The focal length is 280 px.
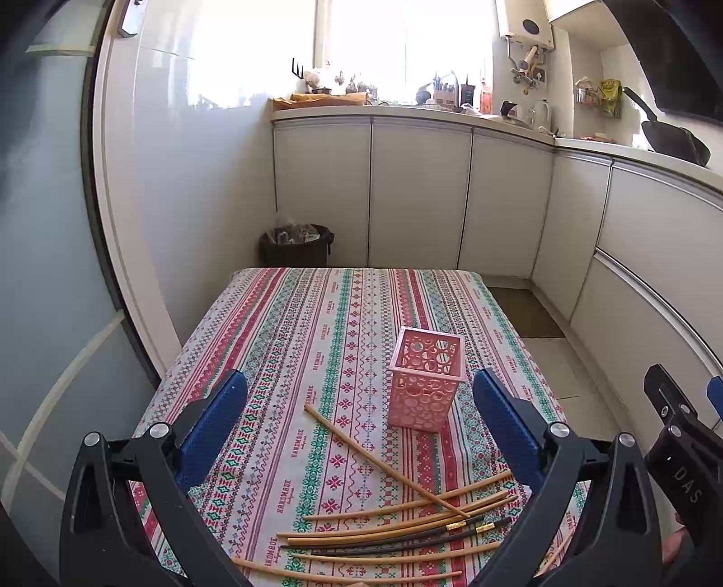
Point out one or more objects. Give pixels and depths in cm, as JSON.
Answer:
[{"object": "striped tablecloth", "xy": [316, 325], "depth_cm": 48.7}, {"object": "pink perforated holder", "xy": [425, 381], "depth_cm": 26.5}, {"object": "dark bin", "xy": [296, 246], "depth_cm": 91.4}]

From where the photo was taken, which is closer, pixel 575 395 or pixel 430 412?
pixel 430 412

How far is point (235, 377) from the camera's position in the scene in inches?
3.76

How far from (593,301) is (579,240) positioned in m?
0.24

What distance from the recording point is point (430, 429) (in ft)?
0.99

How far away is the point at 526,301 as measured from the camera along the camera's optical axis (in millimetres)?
1153

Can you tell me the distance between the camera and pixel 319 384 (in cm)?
37.1

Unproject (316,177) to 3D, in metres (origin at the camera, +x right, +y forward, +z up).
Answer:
(-0.182, 1.050, 0.478)

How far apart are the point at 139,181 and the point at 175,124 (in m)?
0.17

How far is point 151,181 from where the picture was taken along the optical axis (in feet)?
1.32

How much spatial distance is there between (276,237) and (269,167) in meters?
0.29

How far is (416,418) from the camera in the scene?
29.9 centimetres

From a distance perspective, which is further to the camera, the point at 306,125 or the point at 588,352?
the point at 306,125

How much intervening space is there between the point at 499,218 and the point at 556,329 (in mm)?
545

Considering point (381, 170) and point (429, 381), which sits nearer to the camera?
point (429, 381)

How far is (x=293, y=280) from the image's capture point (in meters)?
0.61

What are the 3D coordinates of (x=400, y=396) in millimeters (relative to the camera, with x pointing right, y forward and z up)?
(42, 285, -109)

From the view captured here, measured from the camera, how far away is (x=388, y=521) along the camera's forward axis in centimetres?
20.6
